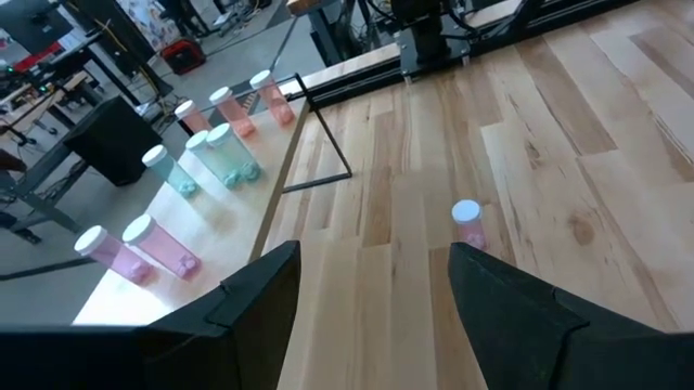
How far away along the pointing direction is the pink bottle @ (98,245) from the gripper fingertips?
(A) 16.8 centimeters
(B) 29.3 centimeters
A
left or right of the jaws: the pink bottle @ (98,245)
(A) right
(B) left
B
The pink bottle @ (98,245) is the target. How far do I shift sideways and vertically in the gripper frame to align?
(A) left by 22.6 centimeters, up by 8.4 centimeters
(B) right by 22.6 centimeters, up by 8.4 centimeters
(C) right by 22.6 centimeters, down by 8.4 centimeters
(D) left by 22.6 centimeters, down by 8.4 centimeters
D
